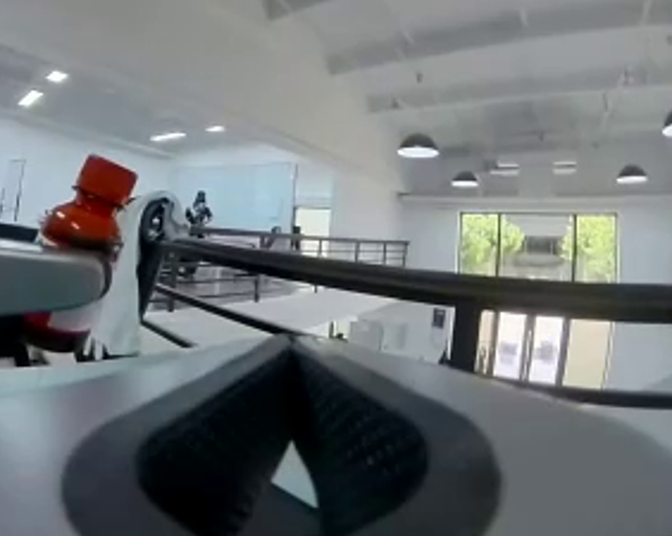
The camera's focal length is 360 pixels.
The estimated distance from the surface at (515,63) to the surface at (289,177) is 3.7 meters.
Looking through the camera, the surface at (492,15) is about 3.3 meters away.
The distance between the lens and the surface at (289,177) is 5.5 meters.
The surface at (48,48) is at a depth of 2.1 meters.
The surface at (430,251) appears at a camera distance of 6.1 meters.
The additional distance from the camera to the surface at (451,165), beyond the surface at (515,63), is 2.1 meters.
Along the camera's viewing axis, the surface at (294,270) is 1.0 meters out.
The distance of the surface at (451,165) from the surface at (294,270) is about 5.7 meters.
